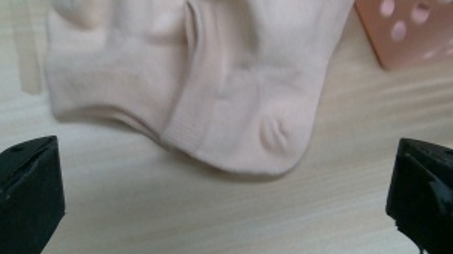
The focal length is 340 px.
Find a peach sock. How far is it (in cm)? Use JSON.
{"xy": [199, 62], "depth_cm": 15.7}
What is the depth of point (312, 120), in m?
0.177
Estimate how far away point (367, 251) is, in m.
0.164
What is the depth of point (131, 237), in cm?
15.2
